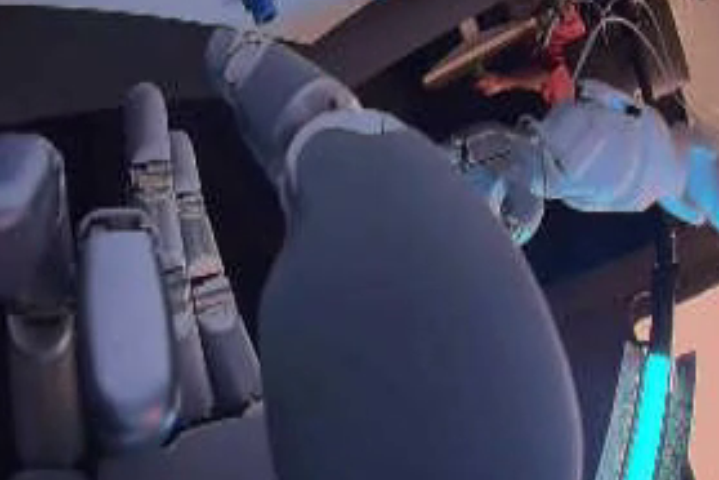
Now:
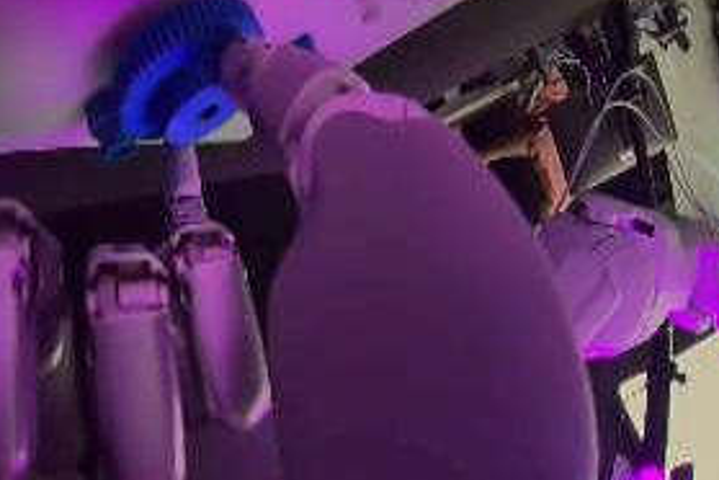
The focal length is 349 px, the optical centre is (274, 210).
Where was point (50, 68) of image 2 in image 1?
out of view
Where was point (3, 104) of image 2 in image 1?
out of view
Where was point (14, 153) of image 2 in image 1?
[178, 22]
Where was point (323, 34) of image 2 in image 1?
out of view
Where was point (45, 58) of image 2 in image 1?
out of view
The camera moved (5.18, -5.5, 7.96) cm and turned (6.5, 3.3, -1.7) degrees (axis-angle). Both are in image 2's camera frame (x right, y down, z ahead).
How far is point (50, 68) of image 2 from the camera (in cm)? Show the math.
In image 1: out of view, so can't triangulate
Depth by eye ≈ 10.3 cm
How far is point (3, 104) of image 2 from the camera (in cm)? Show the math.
In image 1: out of view, so can't triangulate
Depth by eye ≈ 10.4 cm
